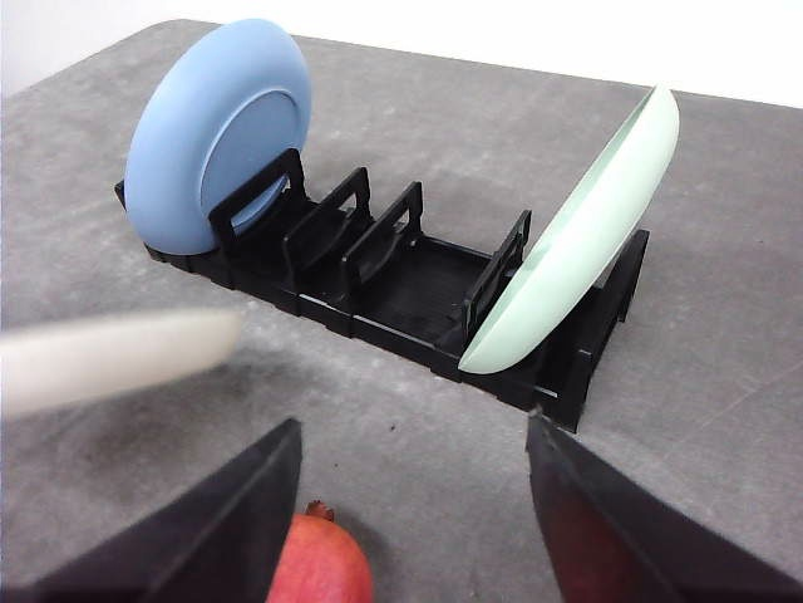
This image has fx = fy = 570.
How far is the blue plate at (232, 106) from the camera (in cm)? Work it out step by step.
True size ~ 17.8 cm
Opposite edges: (134, 225), (293, 42)
Size in pixels = sqrt((293 - 134)**2 + (225 - 42)**2) = 242 px
Depth = focal length * true size / size in pixels = 570 * 17.8 / 242 = 41.9 cm
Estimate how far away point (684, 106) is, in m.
0.628
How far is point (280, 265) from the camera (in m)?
0.470
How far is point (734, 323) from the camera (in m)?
0.415
